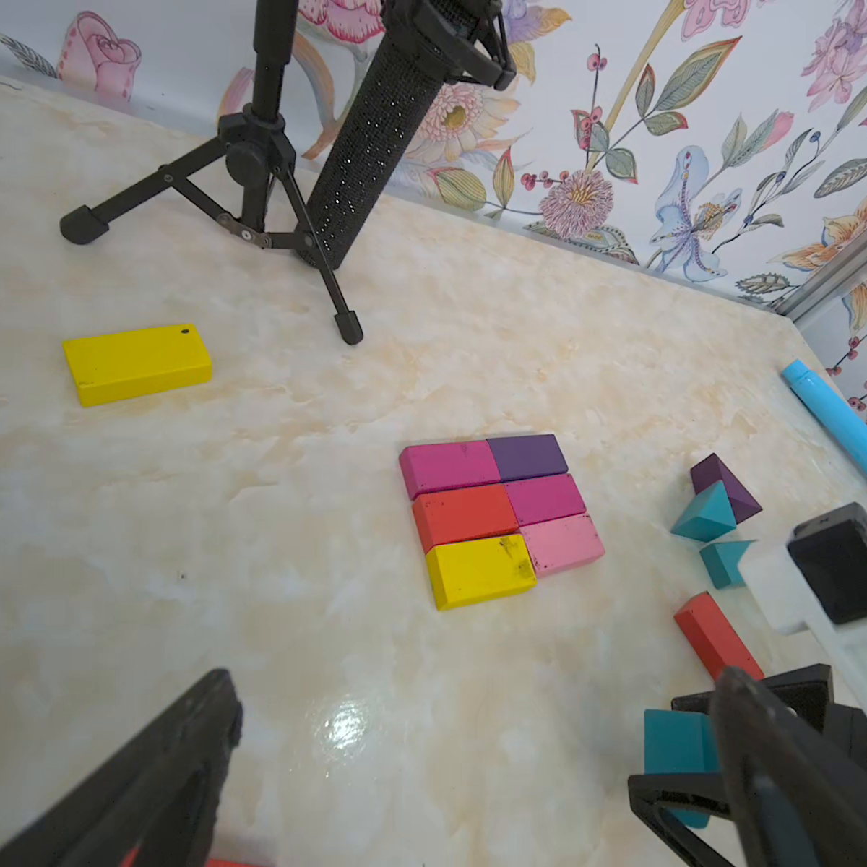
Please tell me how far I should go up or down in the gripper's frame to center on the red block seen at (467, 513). The TCP, moving up or down in gripper coordinates to center on the red block seen at (467, 513), needs to go 8.8 cm down.
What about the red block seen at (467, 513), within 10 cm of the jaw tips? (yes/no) No
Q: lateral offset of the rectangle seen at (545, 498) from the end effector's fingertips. 4.4 cm right, roughly.
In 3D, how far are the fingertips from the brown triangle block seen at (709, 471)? Roughly 37.6 cm.
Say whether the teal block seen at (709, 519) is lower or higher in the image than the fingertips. In the image, the teal block seen at (709, 519) appears higher than the fingertips.
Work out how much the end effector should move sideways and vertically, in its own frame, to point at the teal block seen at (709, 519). In gripper coordinates, pointing the fingers straight at the teal block seen at (709, 519) calls for a shift of 17.3 cm right and 13.8 cm down.
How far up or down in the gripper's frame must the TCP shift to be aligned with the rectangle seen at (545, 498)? In the gripper's frame, the vertical correction needed to align with the rectangle seen at (545, 498) is 10.0 cm down.
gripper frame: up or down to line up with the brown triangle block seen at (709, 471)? For pointing at the brown triangle block seen at (709, 471), the required vertical shift in the end effector's frame is down.
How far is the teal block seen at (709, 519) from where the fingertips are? Around 32.1 cm to the teal block seen at (709, 519).
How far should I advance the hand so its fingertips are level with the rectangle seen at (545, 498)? The rectangle seen at (545, 498) is 20.5 cm ahead.
